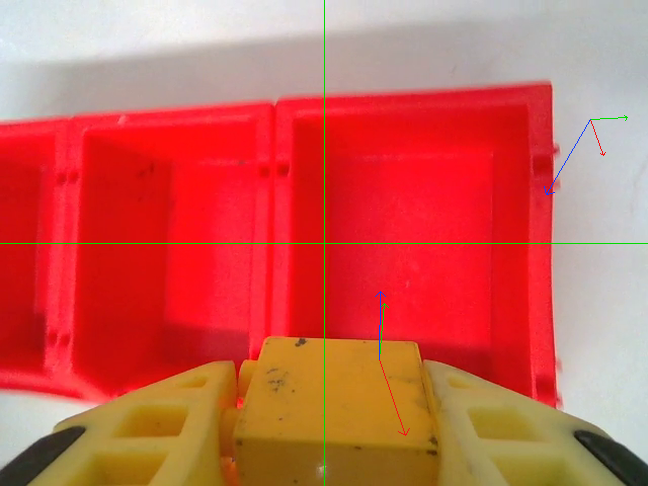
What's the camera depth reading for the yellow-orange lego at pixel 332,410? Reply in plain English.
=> Looks like 0.072 metres.
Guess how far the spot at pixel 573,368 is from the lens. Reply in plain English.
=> That's 0.226 metres.
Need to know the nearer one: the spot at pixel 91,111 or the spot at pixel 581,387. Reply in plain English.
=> The spot at pixel 581,387, it seems.
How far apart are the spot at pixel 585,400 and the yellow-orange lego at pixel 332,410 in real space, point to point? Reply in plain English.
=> It comes to 0.220 metres.
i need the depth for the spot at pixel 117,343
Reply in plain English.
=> Looks like 0.244 metres.
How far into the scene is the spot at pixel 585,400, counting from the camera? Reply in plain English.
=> Roughly 0.224 metres from the viewpoint.
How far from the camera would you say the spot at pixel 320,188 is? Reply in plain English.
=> It's roughly 0.232 metres from the lens.
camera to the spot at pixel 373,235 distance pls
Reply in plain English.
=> Around 0.252 metres.
